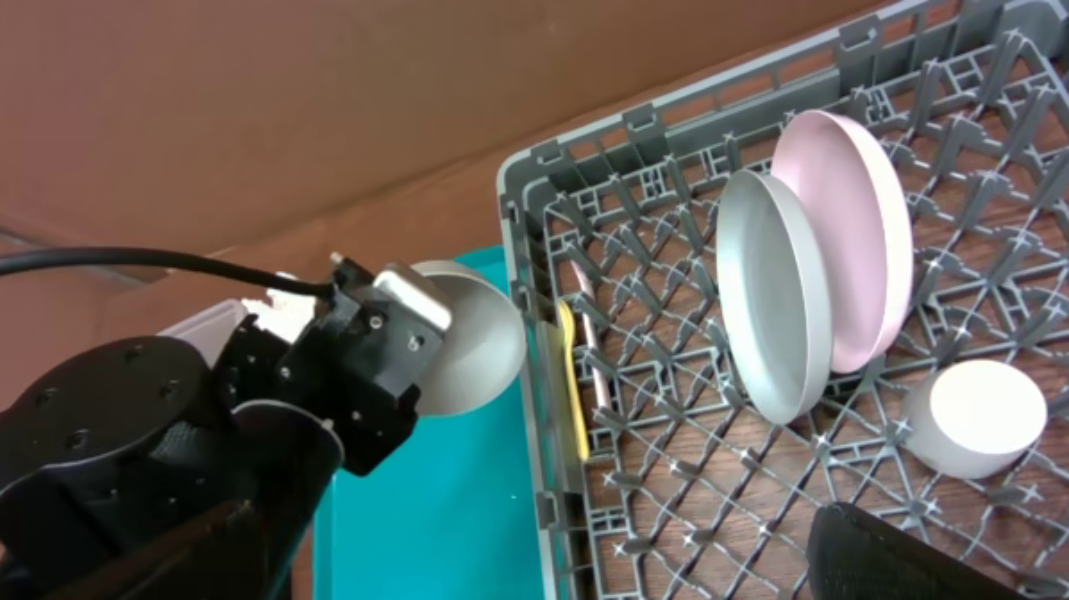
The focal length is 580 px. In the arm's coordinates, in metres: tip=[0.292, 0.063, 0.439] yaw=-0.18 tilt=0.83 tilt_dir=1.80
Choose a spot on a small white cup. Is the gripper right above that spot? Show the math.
Small white cup: pixel (980, 415)
Spot straight below the gripper: (750, 515)
Error right in the picture: about 0.147 m
Error up in the picture: about 0.059 m
Picture right, in the arm's axes = (cos(yaw), sin(yaw)) = (cos(-0.18), sin(-0.18)) = (0.984, -0.179)
Picture up, in the arm's axes = (-sin(yaw), cos(yaw)) = (0.179, 0.984)
Move = error right * picture right + error up * picture up = 0.147 * (0.984, -0.179) + 0.059 * (0.179, 0.984) = (0.155, 0.032) m
Goal = tip + move = (0.292, 0.063) + (0.155, 0.032) = (0.447, 0.095) m
Length of the move = sqrt(0.155^2 + 0.032^2) = 0.158 m
Lined up (within 0.02 m)? 0.158 >= 0.02, so no
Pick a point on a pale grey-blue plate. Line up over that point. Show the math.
Pale grey-blue plate: pixel (774, 295)
Spot straight below the gripper: (750, 515)
Error right in the picture: about 0.040 m
Error up in the picture: about 0.159 m
Picture right, in the arm's axes = (cos(yaw), sin(yaw)) = (cos(-0.18), sin(-0.18)) = (0.984, -0.179)
Picture up, in the arm's axes = (-sin(yaw), cos(yaw)) = (0.179, 0.984)
Move = error right * picture right + error up * picture up = 0.040 * (0.984, -0.179) + 0.159 * (0.179, 0.984) = (0.068, 0.149) m
Goal = tip + move = (0.292, 0.063) + (0.068, 0.149) = (0.360, 0.212) m
Length of the move = sqrt(0.068^2 + 0.149^2) = 0.164 m
Lined up to begin with (within 0.02 m)? 0.164 >= 0.02, so no
